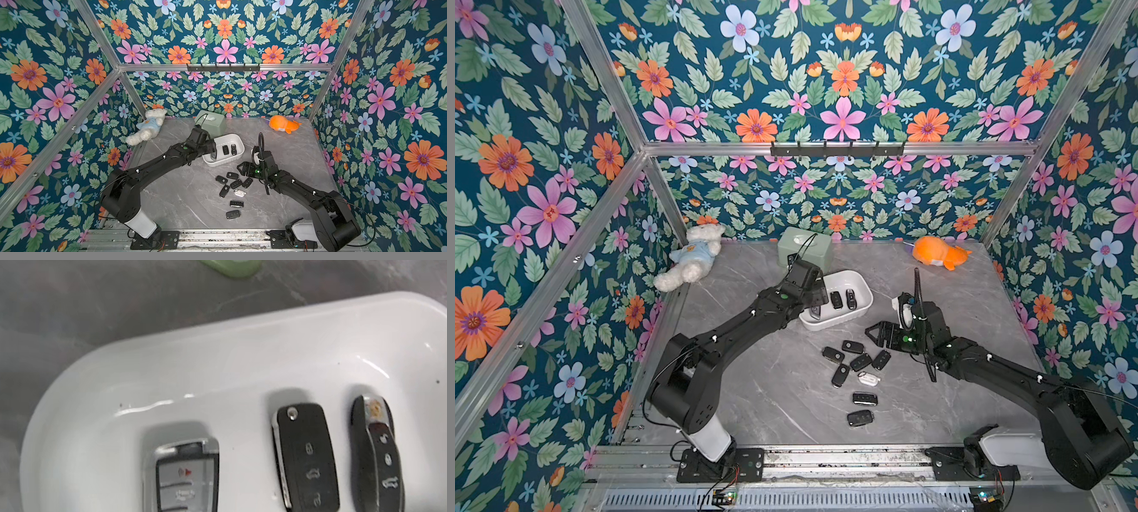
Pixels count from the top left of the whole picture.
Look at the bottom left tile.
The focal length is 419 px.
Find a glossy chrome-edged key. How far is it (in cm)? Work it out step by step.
Location: (378, 461)
Opposite edges: (354, 466), (400, 461)
Span in pixels = √((400 − 354)² + (466 − 461)²) = 46 px
Actual span ≈ 2.8 cm
Distance from the camera = focal length × actual span ÷ span in pixels = 419 × 2.8 ÷ 46 = 25.5 cm
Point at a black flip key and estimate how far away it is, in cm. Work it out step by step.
Location: (307, 464)
Opposite edges: (279, 472), (334, 461)
Span in pixels = √((334 − 279)² + (472 − 461)²) = 56 px
Actual span ≈ 3.3 cm
Distance from the camera = focal length × actual span ÷ span in pixels = 419 × 3.3 ÷ 56 = 24.7 cm
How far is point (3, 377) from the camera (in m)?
0.22
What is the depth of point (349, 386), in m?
0.28
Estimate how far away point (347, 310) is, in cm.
22.1
